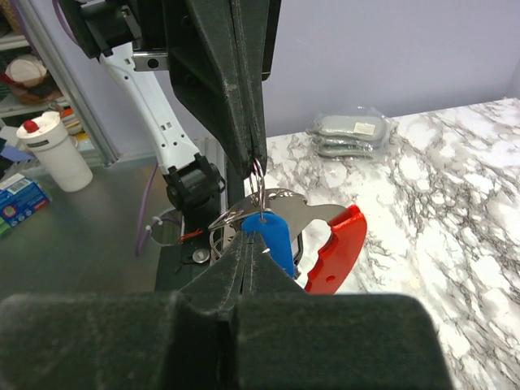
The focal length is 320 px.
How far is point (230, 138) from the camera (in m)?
0.143
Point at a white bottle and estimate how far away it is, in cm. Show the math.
Location: (58, 150)
Edges: (34, 119), (75, 191)
Span in the image = √((75 - 34)² + (191 - 119)²) = 83 px
Actual span ≈ 17.4 cm
Depth = focal length · actual span / span in the image = 320 · 17.4 / 83 = 67.1 cm
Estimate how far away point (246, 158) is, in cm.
13.7
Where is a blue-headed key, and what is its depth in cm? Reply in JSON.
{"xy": [276, 236], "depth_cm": 14.4}
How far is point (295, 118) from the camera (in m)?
0.819
